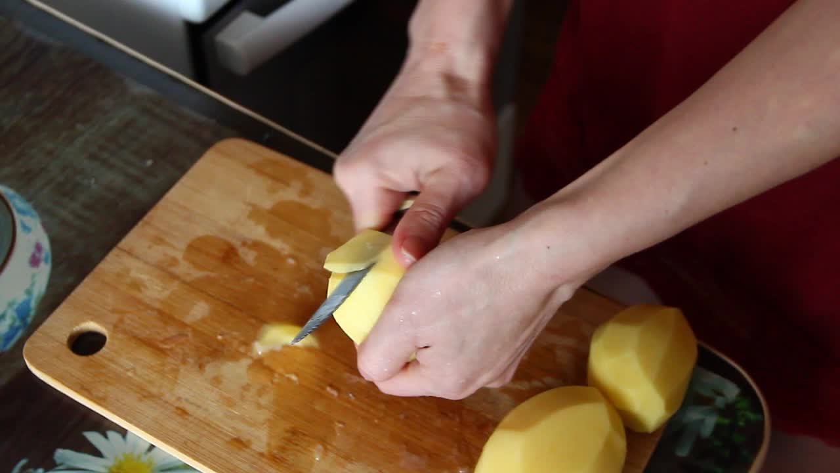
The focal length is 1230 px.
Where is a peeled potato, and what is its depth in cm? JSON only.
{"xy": [558, 435], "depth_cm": 59.4}
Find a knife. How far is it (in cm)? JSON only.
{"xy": [345, 285], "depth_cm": 61.4}
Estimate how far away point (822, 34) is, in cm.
50.1
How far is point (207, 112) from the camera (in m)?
0.733
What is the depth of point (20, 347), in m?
0.643
